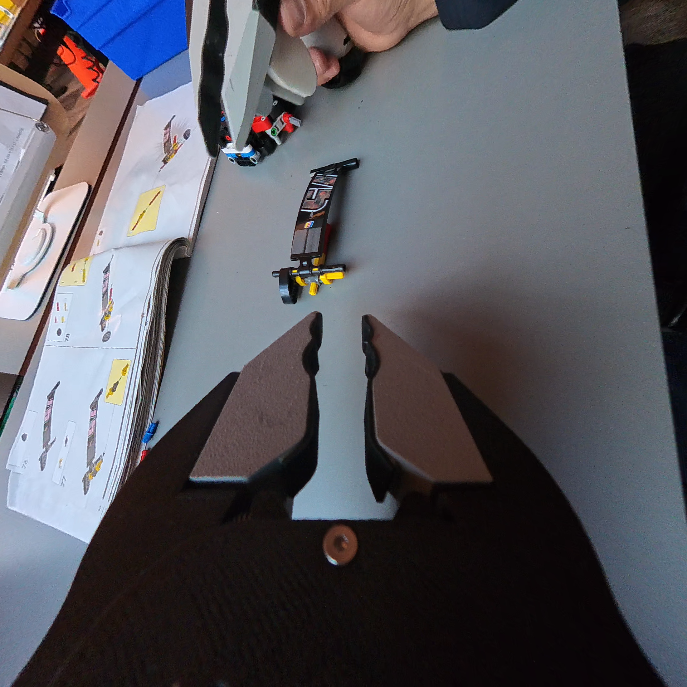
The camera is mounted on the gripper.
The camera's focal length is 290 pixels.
### Guess how far the point at x=257, y=419 is from the lens.
(1) 7.8 centimetres
(2) 4.4 centimetres
(3) 13.6 centimetres
1

### From the camera's point of view, is the point at x=339, y=185 more than 40 centimetres away?
(1) No
(2) Yes
1

### Which is farther out, the point at x=671, y=217 or the point at x=639, y=582?
(1) the point at x=639, y=582
(2) the point at x=671, y=217
2

### Estimate how far the point at x=671, y=217 lies from the point at x=257, y=419 in the physical scene.
(1) 37.3 centimetres
(2) 24.1 centimetres
2

